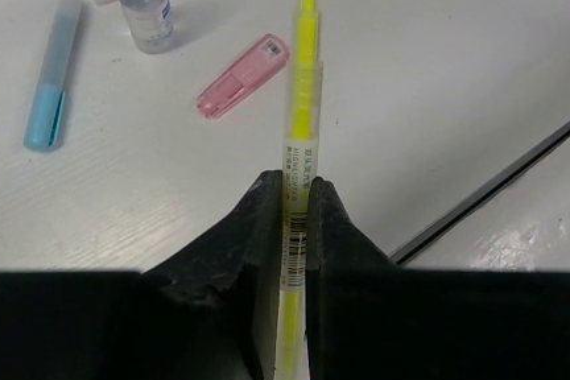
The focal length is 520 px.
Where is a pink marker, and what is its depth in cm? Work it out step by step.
Position in the image: (263, 60)
Edge pixels: (199, 111), (284, 42)
Size in pixels = √((284 − 199)² + (111 − 42)²) = 109 px
Physical size ≈ 8.7 cm
Depth = focal length × physical size / size in pixels = 520 × 8.7 / 109 = 41.5 cm
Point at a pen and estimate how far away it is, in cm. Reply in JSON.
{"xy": [49, 95], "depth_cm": 36.2}
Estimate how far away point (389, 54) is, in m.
0.443
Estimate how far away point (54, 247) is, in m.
0.356
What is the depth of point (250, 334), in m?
0.068
